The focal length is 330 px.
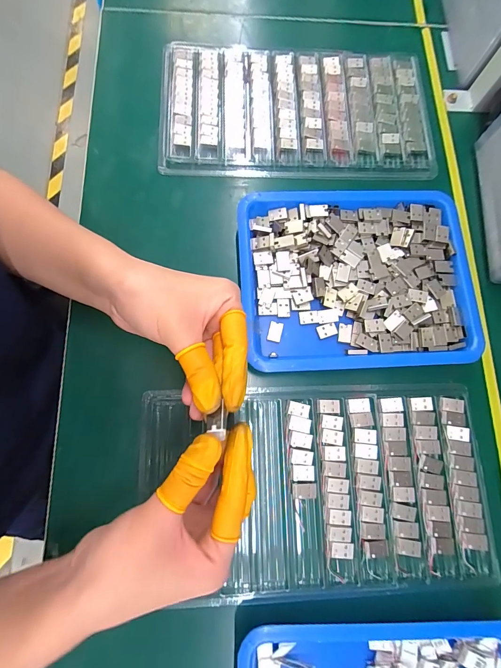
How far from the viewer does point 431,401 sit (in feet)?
0.979

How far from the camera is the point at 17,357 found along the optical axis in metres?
0.271

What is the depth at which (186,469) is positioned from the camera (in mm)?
189

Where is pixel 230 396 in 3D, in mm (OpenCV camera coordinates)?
(-12, 37, 199)

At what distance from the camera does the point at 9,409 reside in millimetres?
254

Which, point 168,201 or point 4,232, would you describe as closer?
point 4,232

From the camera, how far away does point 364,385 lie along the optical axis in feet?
1.012

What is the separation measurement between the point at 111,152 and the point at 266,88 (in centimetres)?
18.6

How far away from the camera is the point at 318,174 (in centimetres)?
35.3

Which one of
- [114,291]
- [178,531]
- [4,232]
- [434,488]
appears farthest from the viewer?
[434,488]

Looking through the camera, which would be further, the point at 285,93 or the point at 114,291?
the point at 285,93

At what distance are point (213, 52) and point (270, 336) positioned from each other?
0.330m

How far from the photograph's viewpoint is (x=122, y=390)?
0.313 meters

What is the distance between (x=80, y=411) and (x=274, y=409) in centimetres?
17.5

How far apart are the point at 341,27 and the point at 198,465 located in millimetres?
530

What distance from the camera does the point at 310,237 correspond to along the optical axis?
31.2 cm

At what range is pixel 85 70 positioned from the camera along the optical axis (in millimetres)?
1468

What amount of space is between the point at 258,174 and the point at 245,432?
27.4cm

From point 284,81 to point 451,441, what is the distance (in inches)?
16.23

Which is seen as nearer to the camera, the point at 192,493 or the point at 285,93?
the point at 192,493

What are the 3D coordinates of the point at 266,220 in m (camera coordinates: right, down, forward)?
(0.016, -0.111, 0.324)

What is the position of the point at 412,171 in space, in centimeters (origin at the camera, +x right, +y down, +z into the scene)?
(17.5, -17.5, 35.7)

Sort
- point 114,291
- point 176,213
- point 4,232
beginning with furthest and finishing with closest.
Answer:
point 176,213 → point 4,232 → point 114,291
